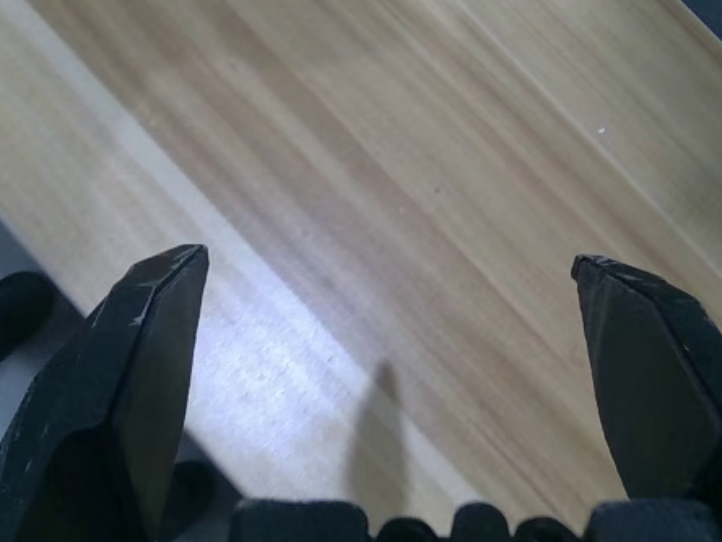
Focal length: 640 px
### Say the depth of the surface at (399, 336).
219 millimetres.

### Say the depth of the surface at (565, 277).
240 millimetres.

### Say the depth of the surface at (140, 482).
87 millimetres.

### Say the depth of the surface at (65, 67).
215 millimetres.

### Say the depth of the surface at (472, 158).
244 millimetres.

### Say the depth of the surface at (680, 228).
258 millimetres.

